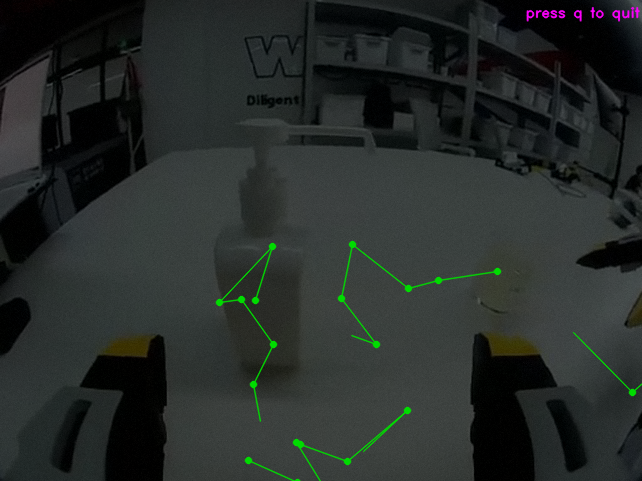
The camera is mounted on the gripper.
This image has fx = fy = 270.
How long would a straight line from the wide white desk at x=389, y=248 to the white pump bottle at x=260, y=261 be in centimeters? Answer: Approximately 26.6 centimeters
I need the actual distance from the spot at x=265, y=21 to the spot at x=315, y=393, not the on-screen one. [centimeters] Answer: Approximately 296.6 centimeters
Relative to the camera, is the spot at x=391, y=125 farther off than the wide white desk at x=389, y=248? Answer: Yes
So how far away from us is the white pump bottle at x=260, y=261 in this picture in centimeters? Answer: Approximately 15.9 centimeters
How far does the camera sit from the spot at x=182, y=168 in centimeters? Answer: Approximately 76.6 centimeters
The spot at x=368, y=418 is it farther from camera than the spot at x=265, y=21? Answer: No
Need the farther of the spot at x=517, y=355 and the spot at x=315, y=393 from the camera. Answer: The spot at x=315, y=393
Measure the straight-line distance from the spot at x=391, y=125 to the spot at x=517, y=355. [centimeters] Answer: Approximately 271.3 centimeters
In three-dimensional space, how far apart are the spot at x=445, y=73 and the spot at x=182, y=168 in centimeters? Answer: Approximately 257.5 centimeters
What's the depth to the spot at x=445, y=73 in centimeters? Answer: Approximately 205.7 centimeters
